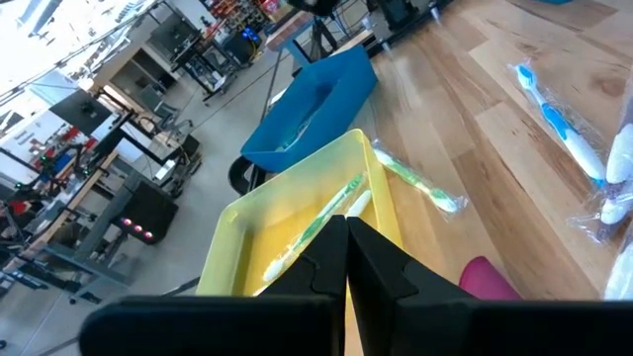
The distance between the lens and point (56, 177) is 11.4 feet.
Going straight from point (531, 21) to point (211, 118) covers 17.2 feet.
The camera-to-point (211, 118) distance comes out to 17.0 feet.
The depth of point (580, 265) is 0.7 feet.
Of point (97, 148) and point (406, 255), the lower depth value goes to point (406, 255).
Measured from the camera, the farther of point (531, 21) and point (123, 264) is point (123, 264).
